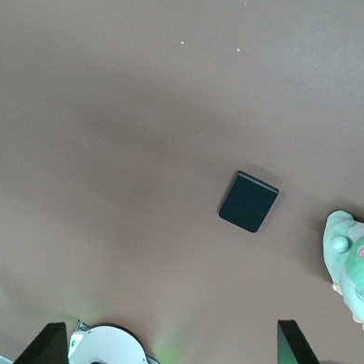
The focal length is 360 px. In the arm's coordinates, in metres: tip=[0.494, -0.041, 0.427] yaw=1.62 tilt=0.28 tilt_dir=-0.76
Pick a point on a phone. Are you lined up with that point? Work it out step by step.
Phone: at (250, 202)
Where the gripper would land: (242, 152)
Error right in the image ~ 0.014 m
Error up in the image ~ -0.079 m
Image right, in the arm's axes = (cos(yaw), sin(yaw)) = (cos(1.62), sin(1.62)) = (-0.049, 0.999)
Image up, in the arm's axes = (-sin(yaw), cos(yaw)) = (-0.999, -0.049)
Move = error right * image right + error up * image up = 0.014 * (-0.049, 0.999) + (-0.079) * (-0.999, -0.049) = (0.078, 0.018) m
New position = tip + move = (0.494, -0.041) + (0.078, 0.018) = (0.572, -0.023) m
Distance to move = sqrt(0.078**2 + 0.018**2) = 0.080 m
Lined up (within 0.02 m)? 0.080 >= 0.02, so no
